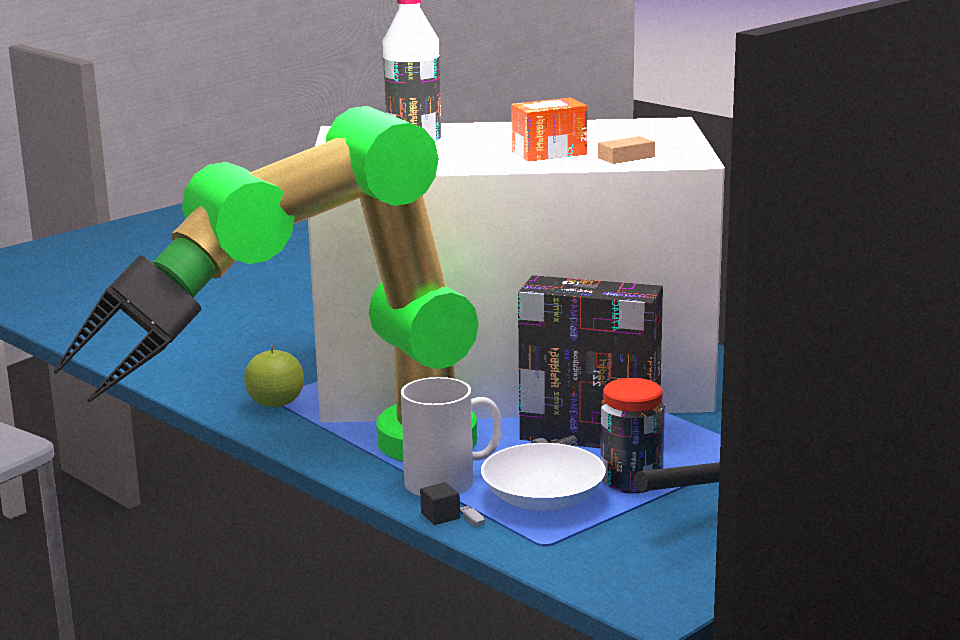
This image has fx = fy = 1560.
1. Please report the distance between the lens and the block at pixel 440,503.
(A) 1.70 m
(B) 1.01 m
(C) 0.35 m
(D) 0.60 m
(A) 1.70 m
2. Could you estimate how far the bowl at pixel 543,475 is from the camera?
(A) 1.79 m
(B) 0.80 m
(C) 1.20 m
(A) 1.79 m
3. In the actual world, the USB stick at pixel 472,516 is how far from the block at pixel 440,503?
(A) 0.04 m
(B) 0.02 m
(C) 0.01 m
(A) 0.04 m
